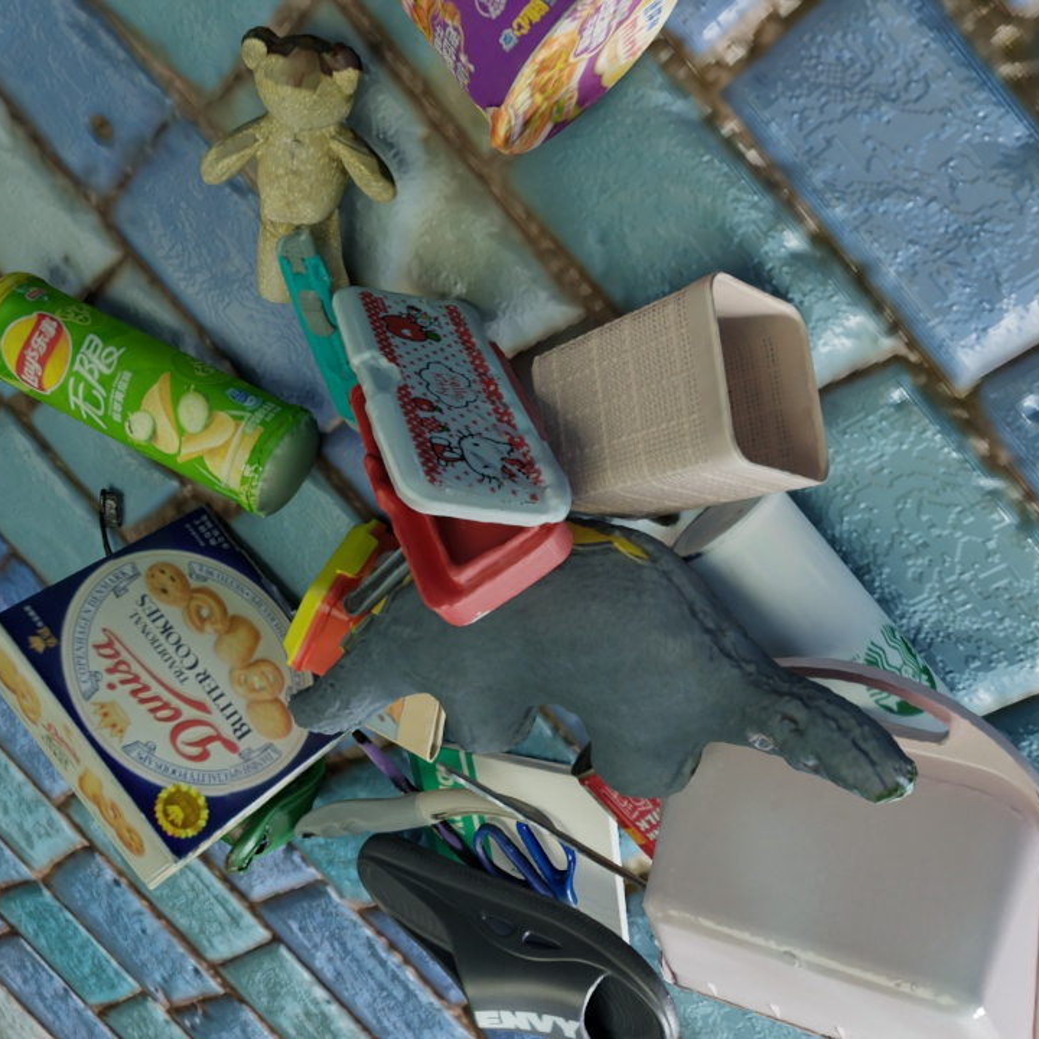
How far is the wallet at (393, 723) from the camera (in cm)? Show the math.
Endpoints: (295, 672), (442, 746)
Real size ≈ 10.9 cm
Size in the image = √((442 − 295)² + (746 − 672)²) = 165 px
Focal length ≈ 1320 px
Depth = focal length × real size ÷ size in the image = 1320 × 10.9 ÷ 165 = 87.2 cm
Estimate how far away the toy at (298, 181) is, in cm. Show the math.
Endpoints: (272, 29), (272, 302)
Real size ≈ 14.3 cm
Size in the image = 302 − 29 = 273 px
Depth = focal length × real size ÷ size in the image = 1320 × 14.3 ÷ 273 = 69.1 cm
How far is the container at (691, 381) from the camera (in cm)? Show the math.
Endpoints: (533, 403), (810, 347)
Real size ≈ 13.5 cm
Size in the image = √((810 − 533)² + (403 − 347)²) = 283 px
Depth = focal length × real size ÷ size in the image = 1320 × 13.5 ÷ 283 = 63.0 cm
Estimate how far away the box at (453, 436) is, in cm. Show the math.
Endpoints: (349, 287), (498, 609)
Real size ≈ 17.1 cm
Size in the image = √((498 − 349)² + (609 − 287)²) = 355 px
Depth = focal length × real size ÷ size in the image = 1320 × 17.1 ÷ 355 = 63.6 cm
